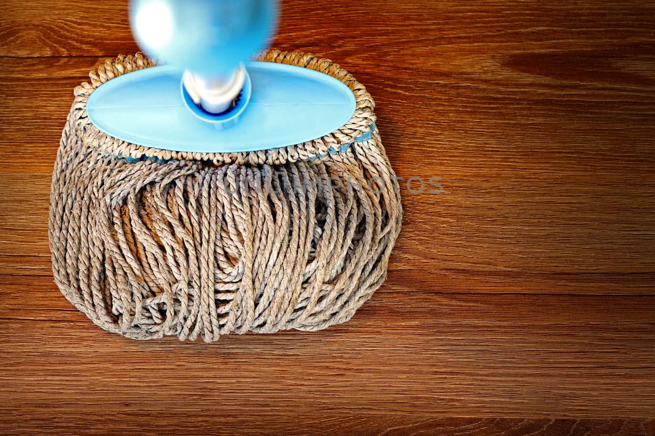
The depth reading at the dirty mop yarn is 95.4 centimetres.
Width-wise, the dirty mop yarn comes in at 32.0 centimetres.
